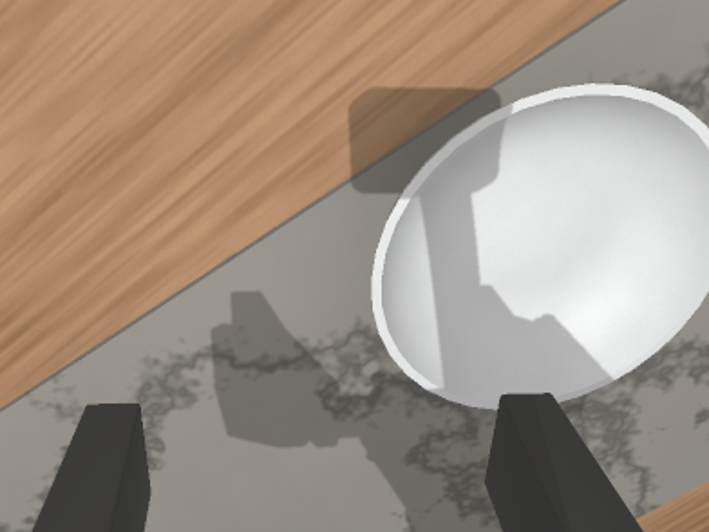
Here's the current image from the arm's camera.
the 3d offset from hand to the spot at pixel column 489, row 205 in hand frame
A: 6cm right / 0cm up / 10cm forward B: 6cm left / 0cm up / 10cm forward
A

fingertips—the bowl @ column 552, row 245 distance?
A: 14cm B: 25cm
A

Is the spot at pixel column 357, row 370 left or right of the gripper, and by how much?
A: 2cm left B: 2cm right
B

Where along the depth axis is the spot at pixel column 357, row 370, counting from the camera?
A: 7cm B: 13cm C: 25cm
C

